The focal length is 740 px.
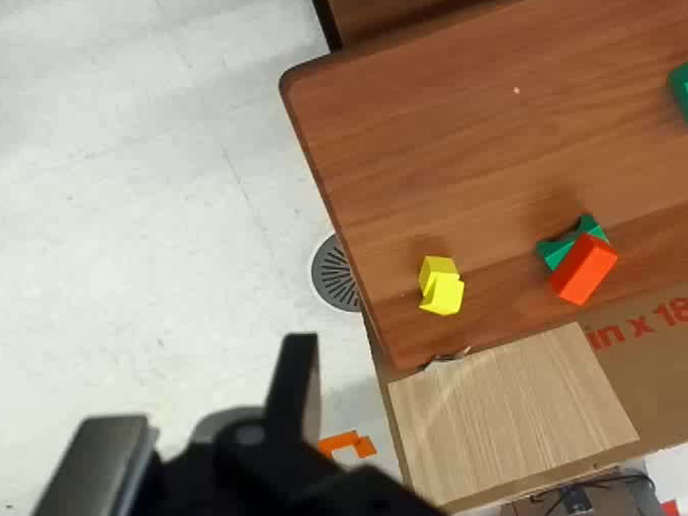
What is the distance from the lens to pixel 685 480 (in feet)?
6.086

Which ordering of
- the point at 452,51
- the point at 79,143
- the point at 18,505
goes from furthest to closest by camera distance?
the point at 18,505 > the point at 79,143 > the point at 452,51

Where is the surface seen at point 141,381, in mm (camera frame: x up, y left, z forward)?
(-282, 456, 1716)

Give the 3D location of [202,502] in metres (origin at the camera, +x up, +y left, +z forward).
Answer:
(-0.037, 0.021, 0.112)

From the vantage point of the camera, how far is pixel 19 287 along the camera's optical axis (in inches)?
61.69

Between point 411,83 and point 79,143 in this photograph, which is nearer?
point 411,83

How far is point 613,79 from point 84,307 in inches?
49.60

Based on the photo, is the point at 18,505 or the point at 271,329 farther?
the point at 18,505

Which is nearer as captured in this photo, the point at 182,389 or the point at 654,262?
the point at 654,262

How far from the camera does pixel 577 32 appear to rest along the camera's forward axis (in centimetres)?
62.2

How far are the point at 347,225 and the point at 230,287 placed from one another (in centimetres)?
95.1

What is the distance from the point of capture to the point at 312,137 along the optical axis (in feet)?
2.108

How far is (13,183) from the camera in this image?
1.451 metres

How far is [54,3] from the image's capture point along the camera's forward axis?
1288 millimetres

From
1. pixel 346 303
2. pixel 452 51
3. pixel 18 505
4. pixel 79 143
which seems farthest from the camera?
pixel 18 505

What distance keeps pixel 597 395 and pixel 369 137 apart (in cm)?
34.0

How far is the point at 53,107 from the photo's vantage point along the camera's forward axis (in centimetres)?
138.3

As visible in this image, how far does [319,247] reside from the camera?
61.77 inches

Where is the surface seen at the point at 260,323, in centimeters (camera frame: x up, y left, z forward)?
(-14.5, 18.2, 165.4)

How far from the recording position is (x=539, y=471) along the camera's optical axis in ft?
2.237

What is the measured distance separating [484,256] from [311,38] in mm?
768

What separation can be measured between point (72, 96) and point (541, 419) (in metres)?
1.044

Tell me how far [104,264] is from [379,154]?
103.9 cm
